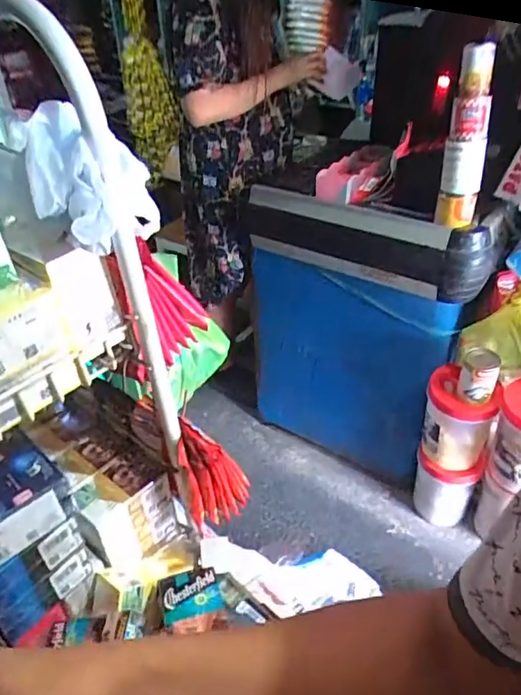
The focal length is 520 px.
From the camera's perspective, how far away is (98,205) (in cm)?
33.9

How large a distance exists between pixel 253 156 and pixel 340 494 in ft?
3.37

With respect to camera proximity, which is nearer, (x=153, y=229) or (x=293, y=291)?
(x=153, y=229)

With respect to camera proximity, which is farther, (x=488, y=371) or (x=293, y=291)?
(x=293, y=291)

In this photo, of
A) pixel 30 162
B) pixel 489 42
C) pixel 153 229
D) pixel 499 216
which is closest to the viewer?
pixel 30 162

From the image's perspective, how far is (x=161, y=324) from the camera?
0.49 meters

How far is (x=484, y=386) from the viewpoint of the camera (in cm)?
113.8

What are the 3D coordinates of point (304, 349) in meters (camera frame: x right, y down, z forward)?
(0.137, 0.005, 1.606)

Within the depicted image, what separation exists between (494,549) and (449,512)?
1228mm

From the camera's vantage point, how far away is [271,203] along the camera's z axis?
4.232 ft

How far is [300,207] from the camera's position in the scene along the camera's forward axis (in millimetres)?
1234

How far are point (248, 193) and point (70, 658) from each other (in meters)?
1.12

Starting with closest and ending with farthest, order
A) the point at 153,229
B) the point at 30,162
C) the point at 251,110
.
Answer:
the point at 30,162, the point at 153,229, the point at 251,110

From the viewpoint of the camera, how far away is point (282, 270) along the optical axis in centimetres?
142.2

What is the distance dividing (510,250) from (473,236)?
0.489 feet

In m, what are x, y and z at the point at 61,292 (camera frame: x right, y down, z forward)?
(-0.143, -0.039, 0.371)

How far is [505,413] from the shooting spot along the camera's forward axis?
119.4 centimetres

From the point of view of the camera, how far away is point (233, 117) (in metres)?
1.36

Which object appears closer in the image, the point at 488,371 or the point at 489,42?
the point at 489,42

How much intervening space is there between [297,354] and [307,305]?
0.22m

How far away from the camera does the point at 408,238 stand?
1100 mm

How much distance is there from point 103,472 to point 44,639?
16.1 centimetres

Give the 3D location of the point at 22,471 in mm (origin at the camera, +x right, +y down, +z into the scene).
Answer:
(-204, 106, 442)
